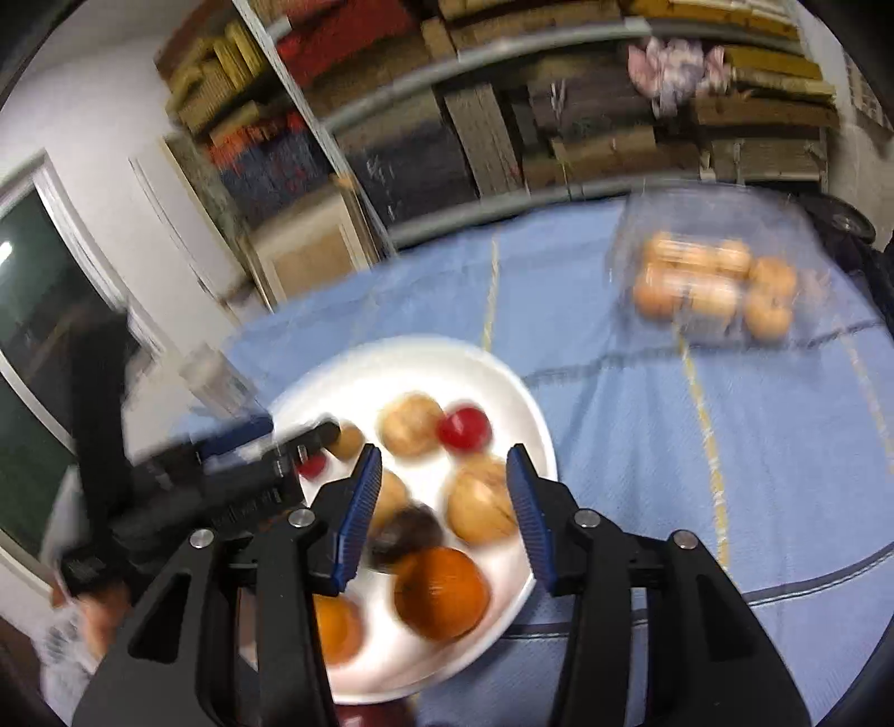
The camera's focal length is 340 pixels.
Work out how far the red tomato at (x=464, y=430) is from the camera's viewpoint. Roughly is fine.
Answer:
Around 19 centimeters.
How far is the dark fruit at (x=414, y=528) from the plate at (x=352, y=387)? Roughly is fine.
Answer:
Around 16 centimeters.
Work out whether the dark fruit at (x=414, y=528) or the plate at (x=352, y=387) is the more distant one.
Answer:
The plate.
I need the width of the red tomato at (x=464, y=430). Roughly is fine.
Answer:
Around 3 centimeters.
